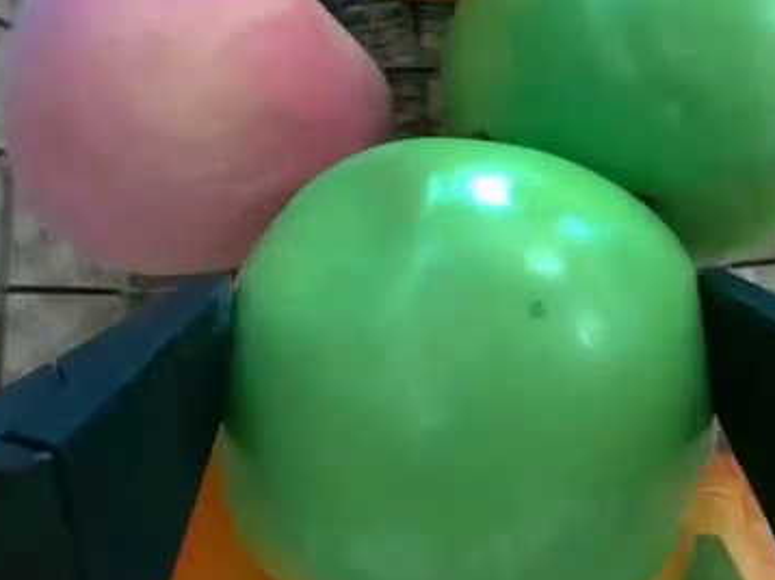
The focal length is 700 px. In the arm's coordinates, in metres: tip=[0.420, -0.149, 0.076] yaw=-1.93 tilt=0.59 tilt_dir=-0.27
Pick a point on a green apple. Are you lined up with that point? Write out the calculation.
Green apple: pixel (464, 360)
Spot straight below the gripper: (487, 318)
Gap right in the picture ≈ -0.004 m
Gap up in the picture ≈ -0.007 m
Picture right, in the arm's axes = (cos(yaw), sin(yaw)) = (cos(-1.93), sin(-1.93)) = (-0.352, -0.936)
Picture up, in the arm's axes = (-sin(yaw), cos(yaw)) = (0.936, -0.352)
Move = gap right * picture right + gap up * picture up = -0.004 * (-0.352, -0.936) + (-0.007) * (0.936, -0.352) = (-0.005, 0.006) m
Target = tip + move = (0.420, -0.149) + (-0.005, 0.006) = (0.415, -0.143) m
Distance to move = sqrt((-0.005)^2 + 0.006^2) = 0.008 m
Lined up (within 0.02 m)? 0.008 < 0.02, so yes
